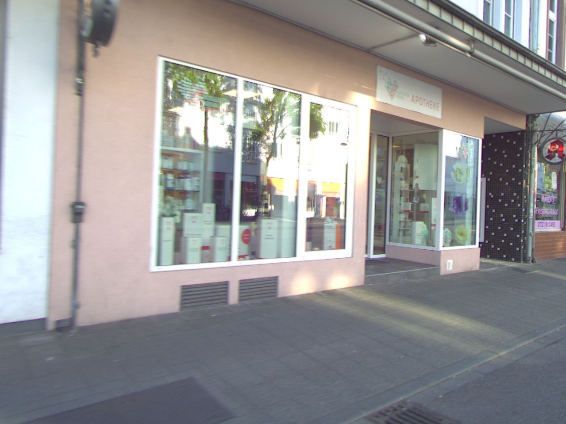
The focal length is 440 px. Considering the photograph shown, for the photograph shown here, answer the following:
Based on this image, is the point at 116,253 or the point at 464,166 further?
the point at 464,166

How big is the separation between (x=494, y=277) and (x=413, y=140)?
133 inches

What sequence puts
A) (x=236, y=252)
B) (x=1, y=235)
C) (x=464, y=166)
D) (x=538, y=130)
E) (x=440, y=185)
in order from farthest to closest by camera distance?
(x=538, y=130), (x=464, y=166), (x=440, y=185), (x=236, y=252), (x=1, y=235)

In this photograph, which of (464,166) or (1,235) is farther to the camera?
(464,166)

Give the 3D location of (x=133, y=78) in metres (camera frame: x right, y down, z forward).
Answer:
(-1.54, -1.32, 4.52)

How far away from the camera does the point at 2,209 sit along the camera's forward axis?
387cm

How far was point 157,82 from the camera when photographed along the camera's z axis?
4673 millimetres

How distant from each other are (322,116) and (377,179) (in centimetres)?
223

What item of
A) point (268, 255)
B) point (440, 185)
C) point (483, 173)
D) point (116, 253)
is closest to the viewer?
point (116, 253)

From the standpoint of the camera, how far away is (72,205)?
4207 millimetres

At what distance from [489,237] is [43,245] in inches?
411

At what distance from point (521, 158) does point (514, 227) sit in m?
1.65

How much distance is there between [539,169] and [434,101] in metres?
7.24

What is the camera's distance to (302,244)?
6.10 metres

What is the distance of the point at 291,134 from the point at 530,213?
771 cm

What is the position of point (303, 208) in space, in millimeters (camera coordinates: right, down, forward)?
(286, -46, 6065)

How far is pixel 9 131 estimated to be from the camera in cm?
391

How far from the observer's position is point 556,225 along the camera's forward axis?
12.1 meters

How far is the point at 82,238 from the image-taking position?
4.24m

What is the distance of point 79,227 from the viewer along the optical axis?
422cm

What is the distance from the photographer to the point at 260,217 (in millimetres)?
6070

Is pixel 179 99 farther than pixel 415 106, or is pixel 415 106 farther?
pixel 179 99

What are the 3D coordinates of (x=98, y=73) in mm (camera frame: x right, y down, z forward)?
(-1811, -1318, 4319)
